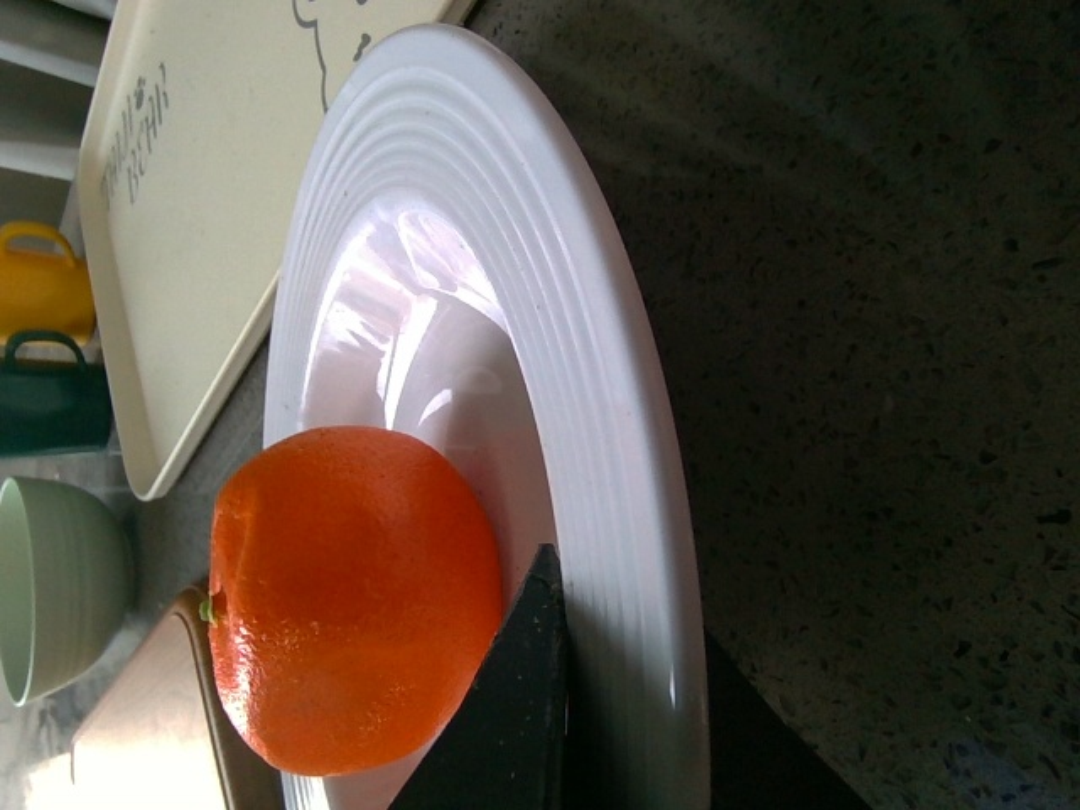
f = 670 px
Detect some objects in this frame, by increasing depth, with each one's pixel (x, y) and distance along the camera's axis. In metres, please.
1. orange fruit: [355, 603]; 0.128 m
2. light green cup: [66, 579]; 0.395 m
3. dark green mug: [44, 409]; 0.439 m
4. yellow mug: [37, 289]; 0.465 m

